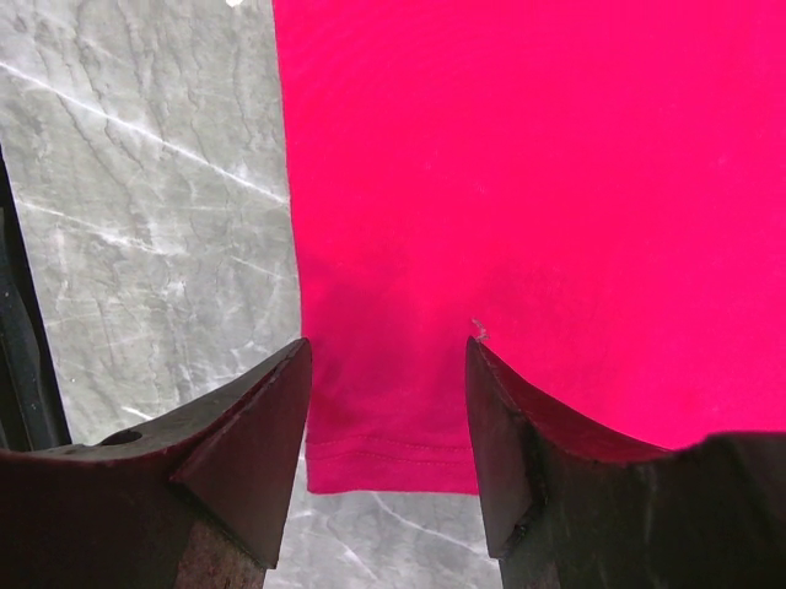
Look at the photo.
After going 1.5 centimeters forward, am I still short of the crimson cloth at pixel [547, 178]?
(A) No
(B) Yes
B
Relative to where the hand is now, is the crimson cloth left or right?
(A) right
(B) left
A
